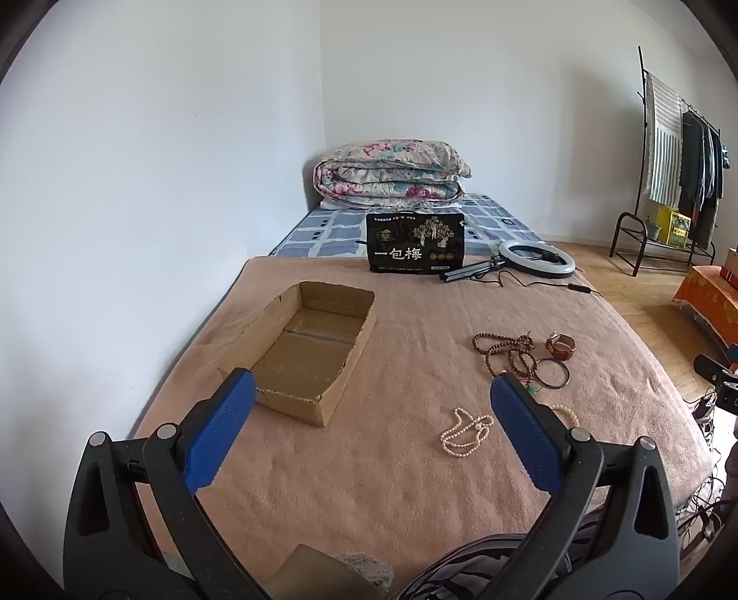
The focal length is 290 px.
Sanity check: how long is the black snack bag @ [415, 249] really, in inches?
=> 9.5 in.
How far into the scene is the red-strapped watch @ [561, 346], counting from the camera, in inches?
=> 16.6 in.
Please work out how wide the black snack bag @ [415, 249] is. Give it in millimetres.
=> 152 mm.
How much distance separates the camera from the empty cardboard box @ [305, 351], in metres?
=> 0.467 m.
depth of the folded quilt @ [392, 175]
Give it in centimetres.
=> 126.2 cm.
